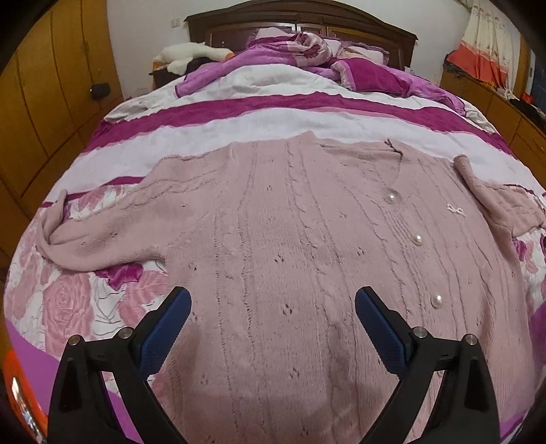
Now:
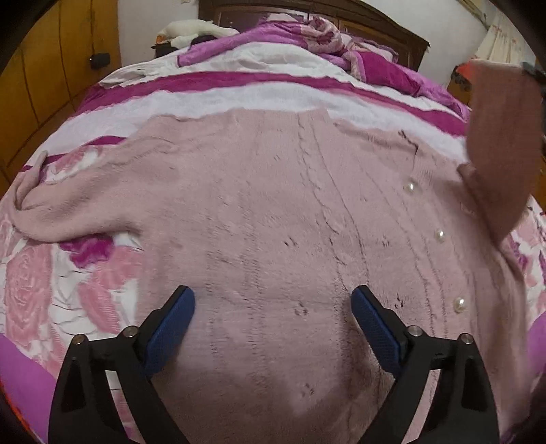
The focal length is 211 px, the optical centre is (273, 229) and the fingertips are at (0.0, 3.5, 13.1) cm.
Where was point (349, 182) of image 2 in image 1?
[331, 202]
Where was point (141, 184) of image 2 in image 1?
[160, 221]
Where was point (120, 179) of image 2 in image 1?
[143, 217]
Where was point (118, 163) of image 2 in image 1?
[138, 203]
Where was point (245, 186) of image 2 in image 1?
[243, 216]
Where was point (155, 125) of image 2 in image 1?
[164, 168]
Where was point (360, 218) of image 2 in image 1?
[338, 233]
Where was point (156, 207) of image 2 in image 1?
[174, 239]
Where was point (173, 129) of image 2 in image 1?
[180, 169]
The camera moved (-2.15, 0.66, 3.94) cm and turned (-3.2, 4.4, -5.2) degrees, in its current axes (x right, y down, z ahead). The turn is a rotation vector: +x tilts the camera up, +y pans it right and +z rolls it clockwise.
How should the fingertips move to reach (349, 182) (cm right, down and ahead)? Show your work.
Match in image 1: (331, 202)
Lens distortion: too large to triangulate
Depth ~ 18.1 cm
Right of the camera ~ 7.0 cm
Down from the camera ~ -4.3 cm
From the fingertips = (right, down, depth) - fingertips = (7.0, -4.3, 18.1) - (0.0, 3.5, 13.1) = (7.0, -7.8, 5.0) cm
Between the fingers? no
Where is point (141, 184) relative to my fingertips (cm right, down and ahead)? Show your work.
Match in image 1: (160, 221)
Lens distortion: too large to triangulate
Depth ~ 15.2 cm
Right of the camera ~ -11.3 cm
Down from the camera ~ -3.8 cm
From the fingertips = (right, down, depth) - fingertips = (-11.3, -3.8, 15.2) - (0.0, 3.5, 13.1) = (-11.3, -7.3, 2.1) cm
Between the fingers? no
